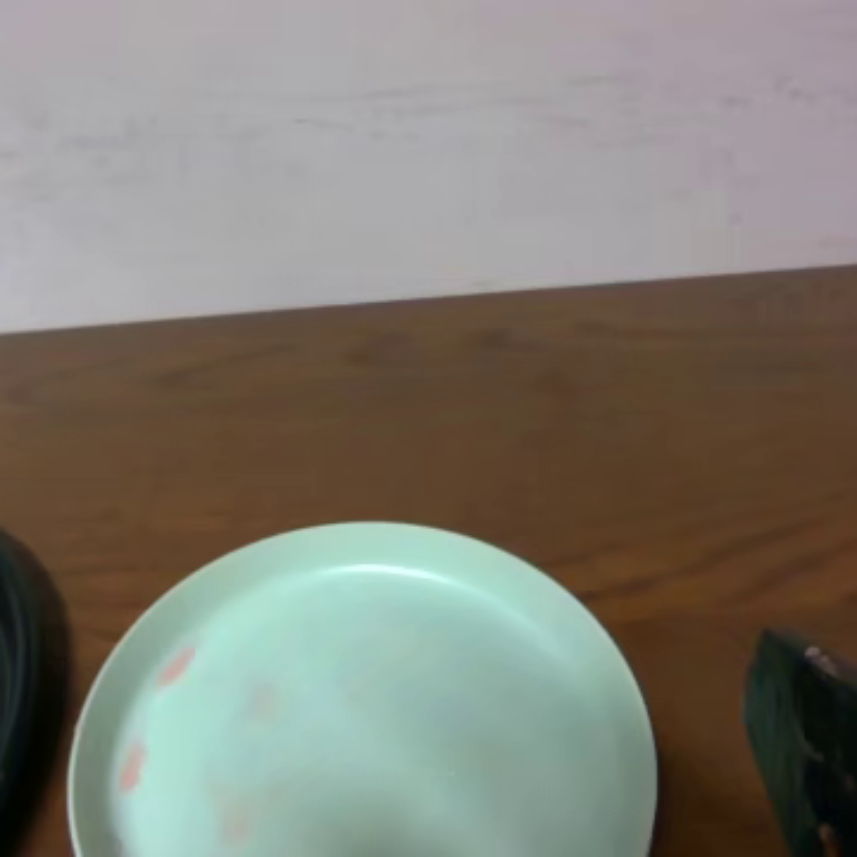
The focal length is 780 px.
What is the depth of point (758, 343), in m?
0.511
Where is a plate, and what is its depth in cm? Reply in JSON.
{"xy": [365, 698], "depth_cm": 28.5}
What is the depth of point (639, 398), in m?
0.464
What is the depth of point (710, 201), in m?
0.582
